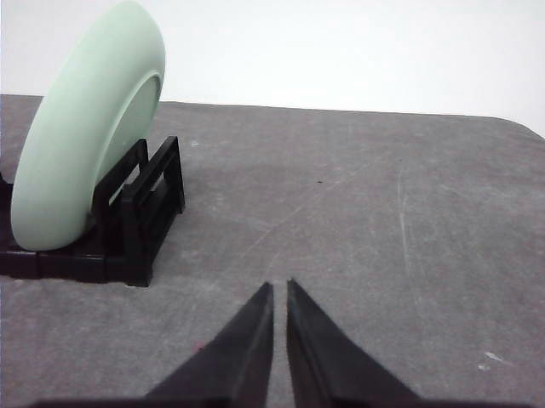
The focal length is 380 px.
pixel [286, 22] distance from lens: 636 mm
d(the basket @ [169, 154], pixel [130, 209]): No basket in view
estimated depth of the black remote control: Not found
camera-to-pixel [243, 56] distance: 664 mm
